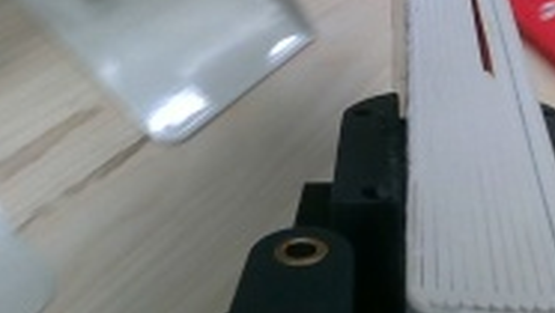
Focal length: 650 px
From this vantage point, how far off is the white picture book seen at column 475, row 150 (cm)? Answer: About 7.6 centimeters
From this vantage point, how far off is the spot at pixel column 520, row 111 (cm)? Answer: About 8.1 centimeters
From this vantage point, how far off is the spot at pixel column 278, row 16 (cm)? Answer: About 30.1 centimeters
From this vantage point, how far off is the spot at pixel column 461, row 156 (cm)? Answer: About 7.5 centimeters
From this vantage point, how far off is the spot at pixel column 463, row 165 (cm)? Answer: About 7.4 centimeters
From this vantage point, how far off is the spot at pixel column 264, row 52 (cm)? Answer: About 29.3 centimeters
